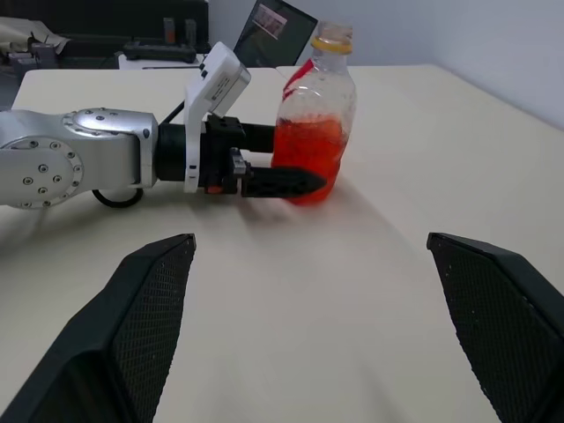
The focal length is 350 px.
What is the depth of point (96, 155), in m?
0.265
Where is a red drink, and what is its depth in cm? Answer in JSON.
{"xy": [307, 145], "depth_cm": 31.6}
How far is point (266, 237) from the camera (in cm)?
31.8
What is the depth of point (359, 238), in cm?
33.3
